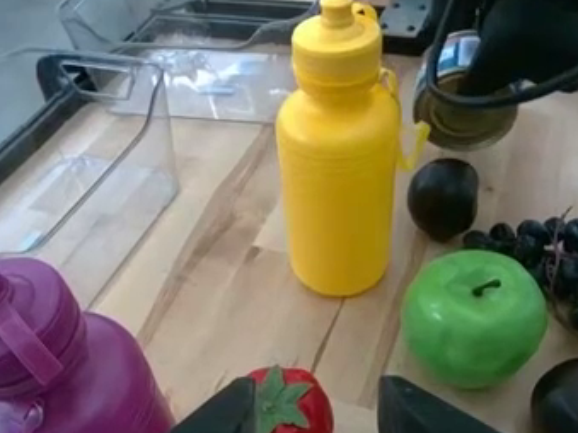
How wide must the gripper open to fit around the dark plum? Answer: 0.050 m
Which is farther away in this picture, the dark plum or the yellow bottle? Answer: the dark plum
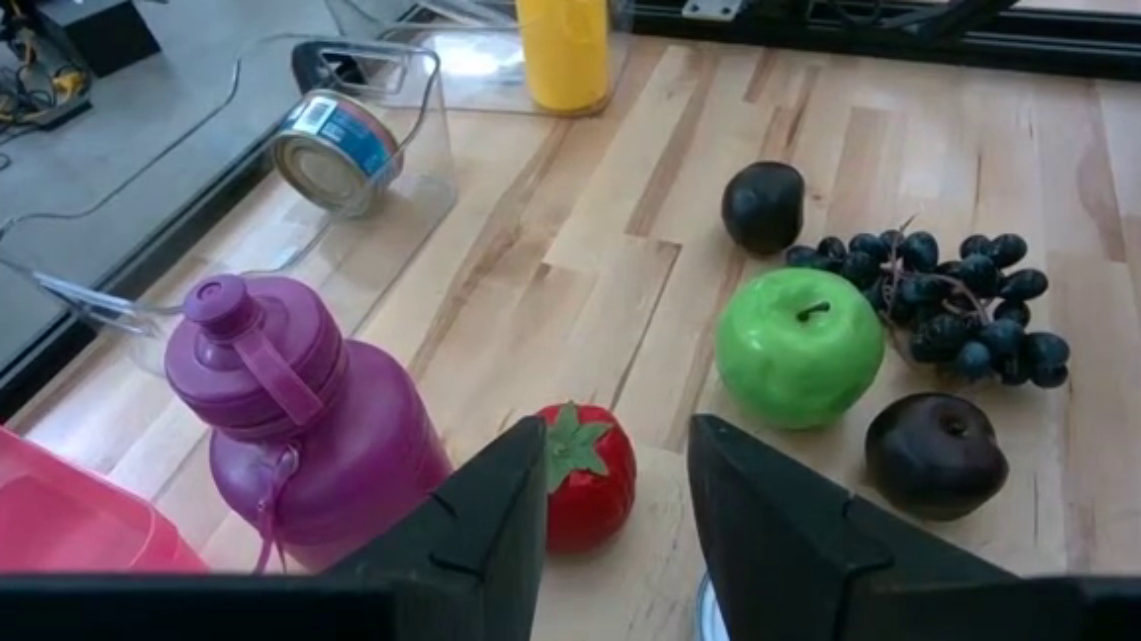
How wide must the gripper open to fit around the green apple? Answer: 0.080 m
